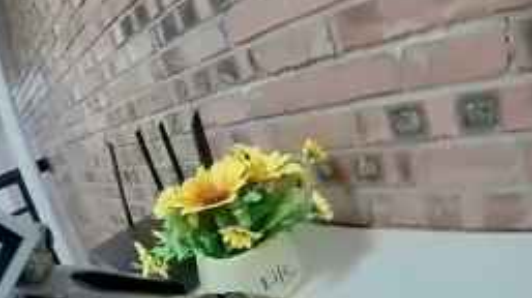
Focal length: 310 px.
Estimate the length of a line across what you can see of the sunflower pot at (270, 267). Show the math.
Physical size ≈ 11.7 cm
Opposite edges: (201, 287), (299, 261)
Size in pixels = √((299 - 201)² + (287 - 261)²) = 101 px
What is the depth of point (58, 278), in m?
0.18
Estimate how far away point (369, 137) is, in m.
0.38
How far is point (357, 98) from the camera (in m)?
0.37
